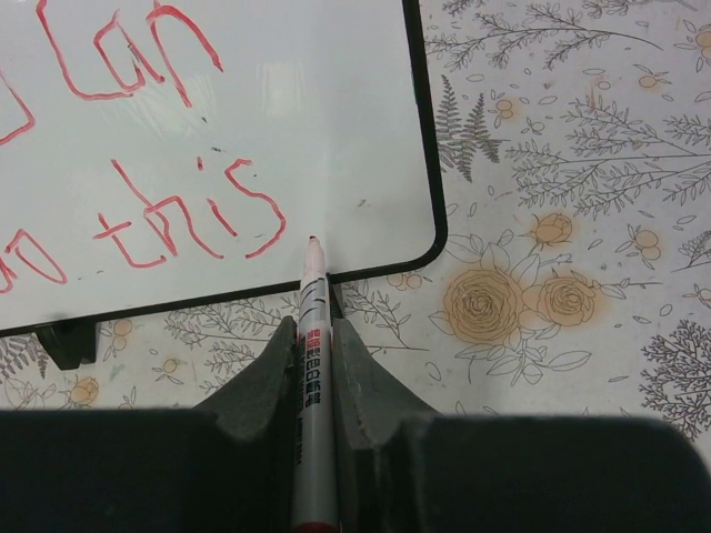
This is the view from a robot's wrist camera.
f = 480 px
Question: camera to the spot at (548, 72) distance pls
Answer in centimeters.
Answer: 29.6 centimeters

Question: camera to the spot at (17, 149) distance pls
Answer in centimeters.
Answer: 20.3 centimeters

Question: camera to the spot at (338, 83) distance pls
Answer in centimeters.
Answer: 18.7 centimeters

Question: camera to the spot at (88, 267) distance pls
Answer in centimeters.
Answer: 24.2 centimeters

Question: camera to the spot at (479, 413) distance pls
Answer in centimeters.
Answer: 24.9 centimeters

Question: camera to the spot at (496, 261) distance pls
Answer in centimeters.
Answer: 26.4 centimeters

